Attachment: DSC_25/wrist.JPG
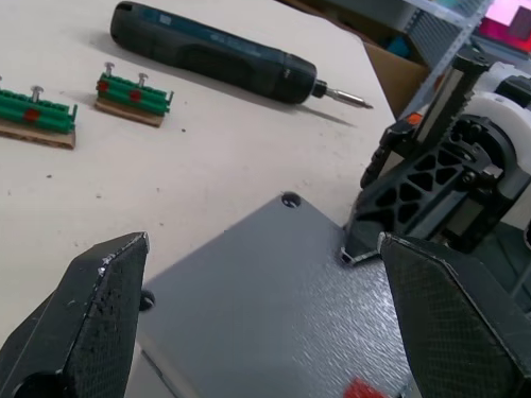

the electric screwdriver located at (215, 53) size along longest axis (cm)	23.8
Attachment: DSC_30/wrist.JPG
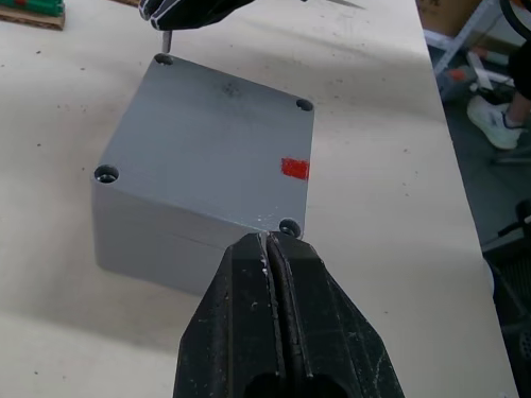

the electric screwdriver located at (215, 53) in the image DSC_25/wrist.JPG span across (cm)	3.6
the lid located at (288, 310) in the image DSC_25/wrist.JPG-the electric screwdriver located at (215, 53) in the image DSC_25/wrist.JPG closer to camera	lid
